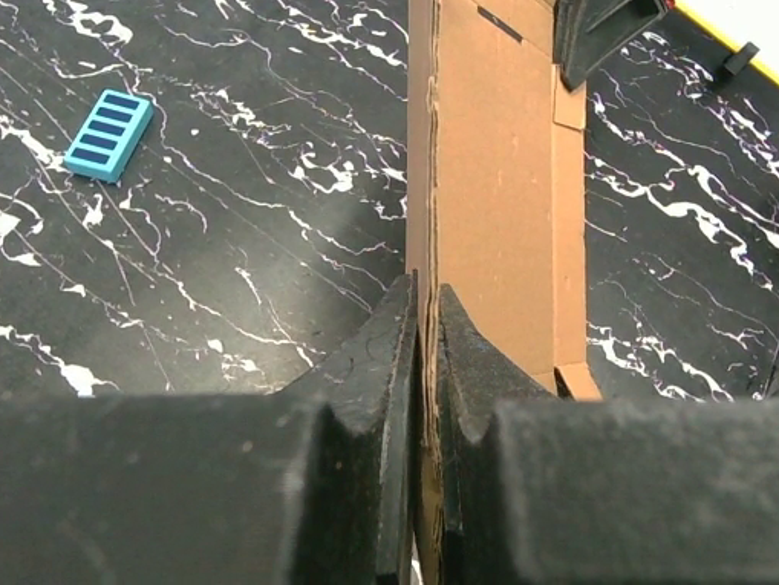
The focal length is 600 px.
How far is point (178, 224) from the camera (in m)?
0.365
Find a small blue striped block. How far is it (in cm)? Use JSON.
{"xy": [98, 155], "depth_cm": 36.0}
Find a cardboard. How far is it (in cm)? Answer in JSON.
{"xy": [496, 124], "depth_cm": 31.1}
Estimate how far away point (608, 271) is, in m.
0.420
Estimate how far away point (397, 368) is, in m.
0.091
